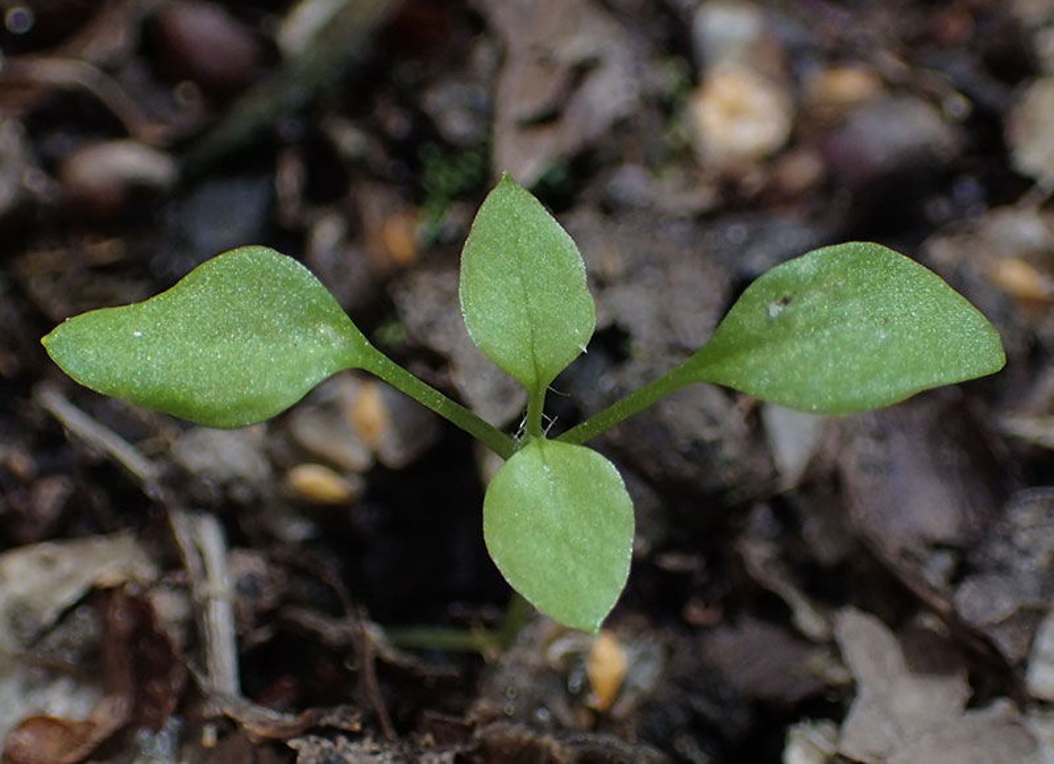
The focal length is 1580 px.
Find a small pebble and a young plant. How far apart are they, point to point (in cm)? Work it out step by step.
Small pebble: at (739, 116), depth ≈ 6.3 cm
Young plant: at (538, 333), depth ≈ 4.4 cm
Offset across the image ≈ 1.2 cm
Depth offset = 6.3 − 4.4 = 1.9 cm
Total distance = √(offset across the image² + depth offset²) = √(1.2² + 1.9²) = 2.2 cm
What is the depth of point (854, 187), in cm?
6.2
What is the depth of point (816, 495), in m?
0.05
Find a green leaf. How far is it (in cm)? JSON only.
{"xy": [216, 341], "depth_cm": 4.3}
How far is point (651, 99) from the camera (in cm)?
6.2
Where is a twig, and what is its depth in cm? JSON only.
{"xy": [210, 596], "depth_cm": 5.1}
